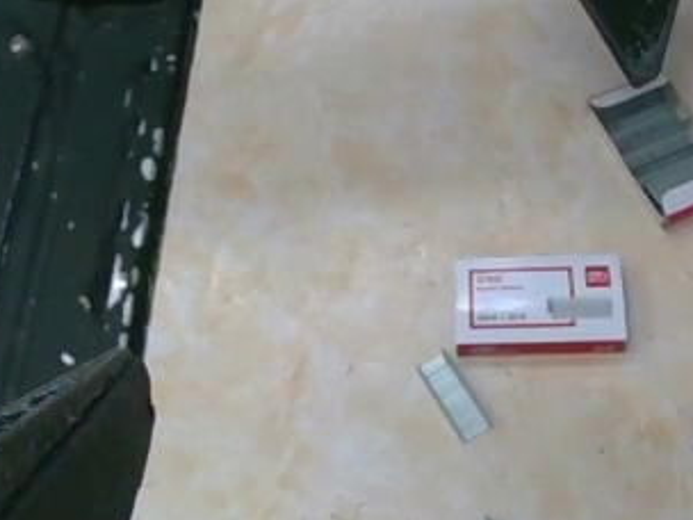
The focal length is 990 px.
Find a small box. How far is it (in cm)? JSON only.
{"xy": [541, 304], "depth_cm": 40.1}
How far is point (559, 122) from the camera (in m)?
0.458
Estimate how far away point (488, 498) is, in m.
0.376
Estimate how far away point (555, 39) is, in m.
0.480
